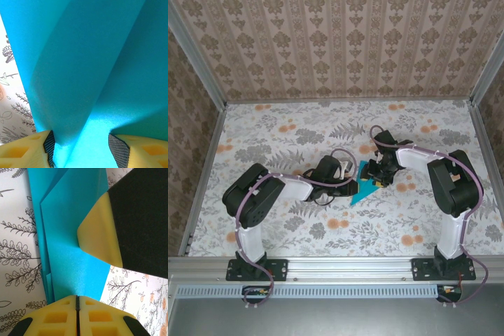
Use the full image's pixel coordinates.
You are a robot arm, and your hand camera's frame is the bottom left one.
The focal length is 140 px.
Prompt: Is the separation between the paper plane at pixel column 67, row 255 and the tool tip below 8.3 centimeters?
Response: Yes

